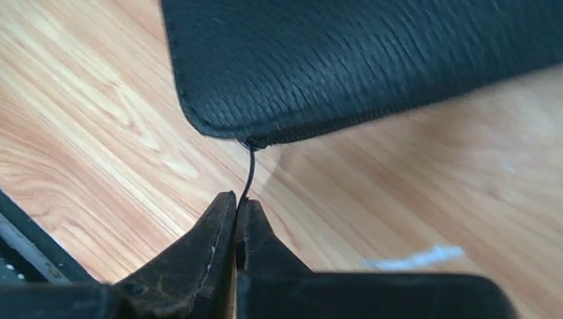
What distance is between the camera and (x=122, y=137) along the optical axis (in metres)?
0.184

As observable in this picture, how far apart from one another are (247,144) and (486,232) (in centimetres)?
8.1

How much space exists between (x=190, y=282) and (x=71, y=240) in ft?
0.516

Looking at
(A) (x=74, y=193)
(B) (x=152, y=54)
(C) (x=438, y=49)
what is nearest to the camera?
(C) (x=438, y=49)

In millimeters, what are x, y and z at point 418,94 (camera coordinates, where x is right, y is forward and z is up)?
(37, 124, 18)

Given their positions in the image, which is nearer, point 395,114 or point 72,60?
point 395,114

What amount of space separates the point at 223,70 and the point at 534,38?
8.6cm

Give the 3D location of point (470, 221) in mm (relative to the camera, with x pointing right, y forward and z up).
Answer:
(59, 145, -20)

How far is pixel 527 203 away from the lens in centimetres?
13.8

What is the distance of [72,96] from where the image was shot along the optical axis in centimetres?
18.7

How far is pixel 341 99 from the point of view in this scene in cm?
12.9

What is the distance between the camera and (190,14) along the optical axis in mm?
144

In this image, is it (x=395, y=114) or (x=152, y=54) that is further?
(x=152, y=54)

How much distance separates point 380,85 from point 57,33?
13.7 centimetres

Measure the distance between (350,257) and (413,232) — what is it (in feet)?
0.079

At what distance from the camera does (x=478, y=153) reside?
5.46 inches

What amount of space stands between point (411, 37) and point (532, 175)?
0.056m

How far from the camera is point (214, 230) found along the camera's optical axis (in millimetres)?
109

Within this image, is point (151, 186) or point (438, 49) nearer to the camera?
point (438, 49)

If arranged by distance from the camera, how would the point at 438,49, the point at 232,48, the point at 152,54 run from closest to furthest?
the point at 438,49 → the point at 232,48 → the point at 152,54

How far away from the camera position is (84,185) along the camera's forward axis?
198 millimetres

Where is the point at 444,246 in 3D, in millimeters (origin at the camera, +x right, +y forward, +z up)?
(53, 150, -28)

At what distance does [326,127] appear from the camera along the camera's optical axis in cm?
14.3
